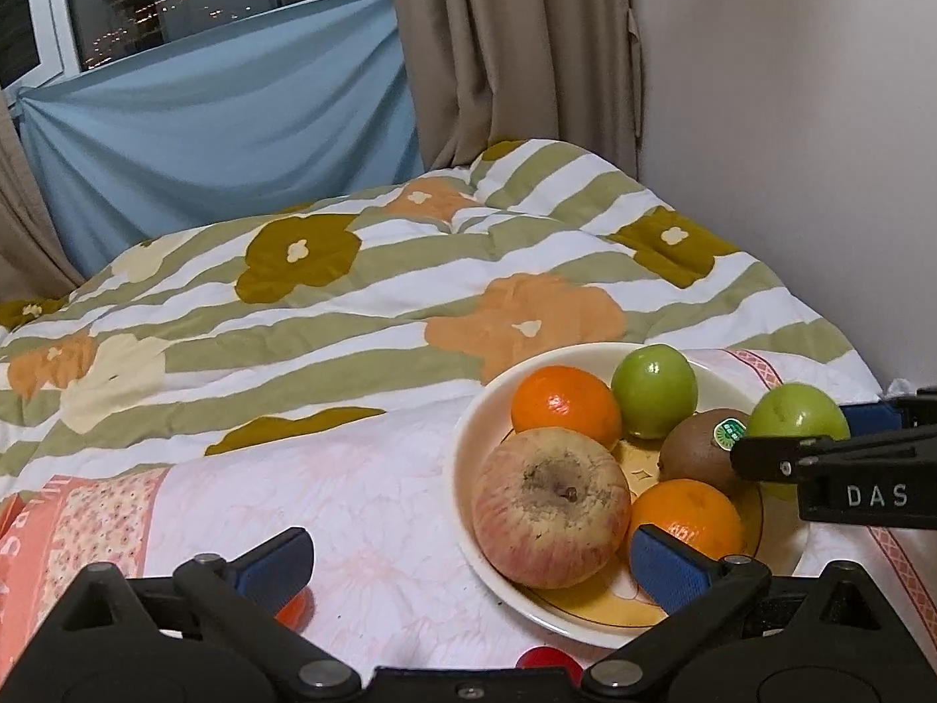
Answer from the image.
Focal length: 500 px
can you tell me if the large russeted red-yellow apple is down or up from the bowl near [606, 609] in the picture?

up

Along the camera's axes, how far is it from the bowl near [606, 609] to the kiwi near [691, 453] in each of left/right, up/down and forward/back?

right: 0.050 metres, up: 0.073 metres, forward: 0.022 metres

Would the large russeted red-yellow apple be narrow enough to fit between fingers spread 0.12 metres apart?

yes

